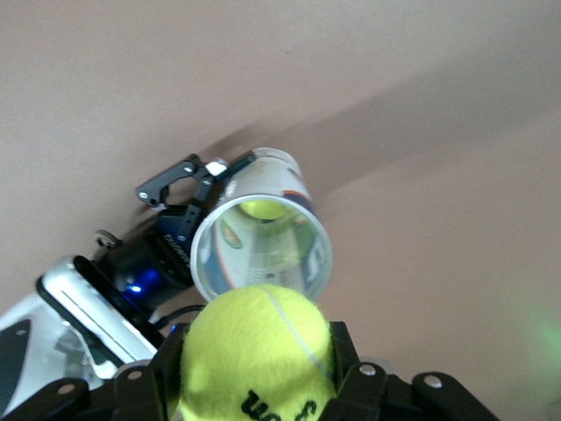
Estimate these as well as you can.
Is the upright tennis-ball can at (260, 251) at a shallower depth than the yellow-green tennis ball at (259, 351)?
nope
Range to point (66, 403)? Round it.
Its depth is about 10cm.
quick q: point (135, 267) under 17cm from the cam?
nope
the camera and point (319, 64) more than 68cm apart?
nope
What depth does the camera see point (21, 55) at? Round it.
Around 33cm.
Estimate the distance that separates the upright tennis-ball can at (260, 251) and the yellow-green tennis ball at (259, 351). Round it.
Approximately 15cm.
